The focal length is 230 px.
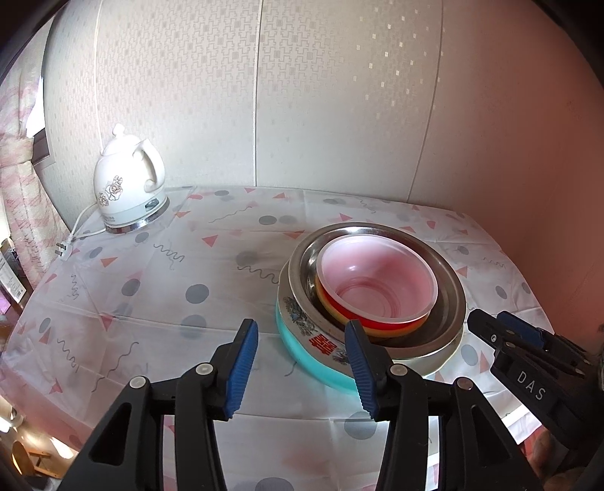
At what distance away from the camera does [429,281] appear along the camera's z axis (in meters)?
0.19

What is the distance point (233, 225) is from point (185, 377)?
1.052 ft

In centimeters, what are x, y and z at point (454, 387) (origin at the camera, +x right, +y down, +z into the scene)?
(5.7, 4.6, 6.2)

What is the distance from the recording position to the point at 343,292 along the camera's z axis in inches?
9.48

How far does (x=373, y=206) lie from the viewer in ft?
1.51

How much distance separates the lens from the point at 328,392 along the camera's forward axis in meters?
0.18

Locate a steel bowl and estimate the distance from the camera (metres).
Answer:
[449, 280], 0.202 metres

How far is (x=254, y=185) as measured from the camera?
495 millimetres

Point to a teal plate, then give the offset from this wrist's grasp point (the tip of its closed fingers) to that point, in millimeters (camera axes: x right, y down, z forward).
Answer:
(302, 353), offset (2, 38, 45)

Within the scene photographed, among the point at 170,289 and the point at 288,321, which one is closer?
the point at 288,321

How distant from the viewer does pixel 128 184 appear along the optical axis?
0.29 meters

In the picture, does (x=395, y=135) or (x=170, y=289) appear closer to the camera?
(x=170, y=289)

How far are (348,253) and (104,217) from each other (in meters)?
0.44

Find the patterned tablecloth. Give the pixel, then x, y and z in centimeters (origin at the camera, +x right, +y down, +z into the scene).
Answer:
(170,272), at (-17.4, 1.3, 27.6)

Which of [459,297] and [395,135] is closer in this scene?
[459,297]

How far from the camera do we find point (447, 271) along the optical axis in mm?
212

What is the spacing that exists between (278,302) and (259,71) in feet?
1.39

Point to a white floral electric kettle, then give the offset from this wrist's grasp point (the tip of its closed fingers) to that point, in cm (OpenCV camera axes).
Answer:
[127,187], offset (-29.2, -16.2, 16.4)

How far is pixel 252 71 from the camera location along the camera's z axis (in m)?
0.32

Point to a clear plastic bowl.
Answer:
[378,280]

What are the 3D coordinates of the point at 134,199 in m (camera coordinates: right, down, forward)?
(-0.288, -0.111, 0.315)

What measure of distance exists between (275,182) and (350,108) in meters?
0.23

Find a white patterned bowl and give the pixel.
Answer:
(302, 321)
